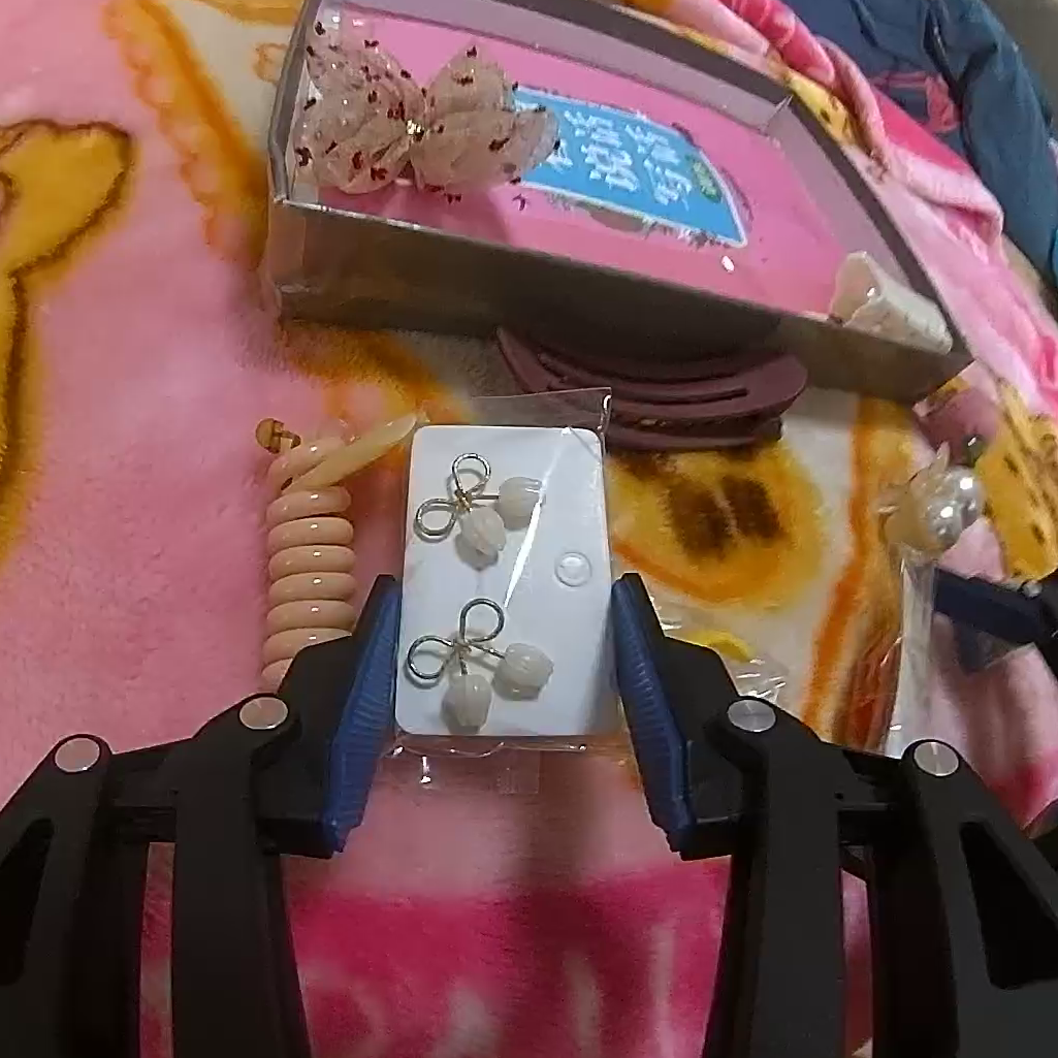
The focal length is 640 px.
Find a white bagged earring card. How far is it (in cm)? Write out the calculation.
Location: (507, 574)
Edge pixels: (402, 581), (610, 584)
Size in the image = √((610 − 402)² + (584 − 581)²) = 208 px
Real size ≈ 3.9 cm
Depth = focal length × real size / size in the image = 640 × 3.9 / 208 = 12.0 cm
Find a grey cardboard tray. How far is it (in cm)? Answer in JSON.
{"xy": [341, 266], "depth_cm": 14.6}
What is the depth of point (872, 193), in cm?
30.0
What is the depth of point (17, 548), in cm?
10.0
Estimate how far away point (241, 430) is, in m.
0.138
